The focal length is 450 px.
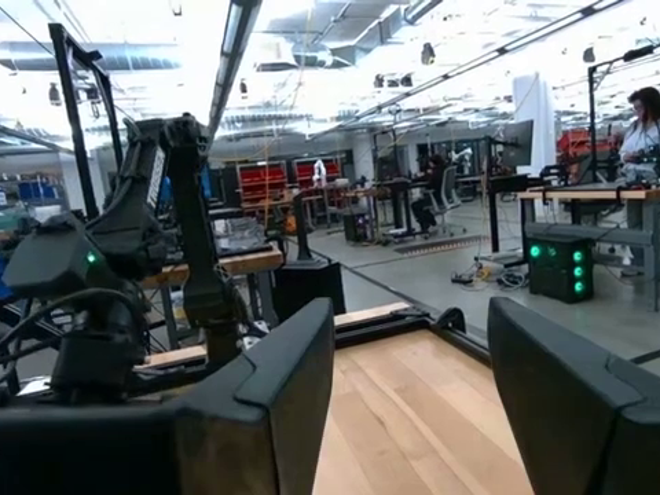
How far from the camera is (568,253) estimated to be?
3011mm

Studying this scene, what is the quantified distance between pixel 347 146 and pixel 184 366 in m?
5.11

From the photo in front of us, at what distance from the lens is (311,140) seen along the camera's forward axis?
557.6 centimetres

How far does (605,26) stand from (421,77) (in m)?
2.04

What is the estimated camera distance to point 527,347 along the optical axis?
8.1 cm

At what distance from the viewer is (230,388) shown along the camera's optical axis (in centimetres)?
6.4

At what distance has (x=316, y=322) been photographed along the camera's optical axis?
8.7 cm

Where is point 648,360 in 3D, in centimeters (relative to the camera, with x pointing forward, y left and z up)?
(214.7, -163.1, -58.2)

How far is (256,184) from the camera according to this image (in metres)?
5.25

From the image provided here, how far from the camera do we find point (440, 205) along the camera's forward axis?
17.730 feet

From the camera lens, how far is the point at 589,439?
0.06 metres

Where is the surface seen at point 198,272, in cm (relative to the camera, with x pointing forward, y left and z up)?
(66.7, 18.8, -3.7)

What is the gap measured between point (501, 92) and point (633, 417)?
594.7 cm

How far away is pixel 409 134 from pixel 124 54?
3.25 m

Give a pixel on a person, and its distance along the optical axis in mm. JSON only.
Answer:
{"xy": [648, 124], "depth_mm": 2941}

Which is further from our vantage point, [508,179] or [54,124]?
[54,124]

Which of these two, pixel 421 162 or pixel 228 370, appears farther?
pixel 421 162

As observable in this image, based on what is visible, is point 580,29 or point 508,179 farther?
point 580,29
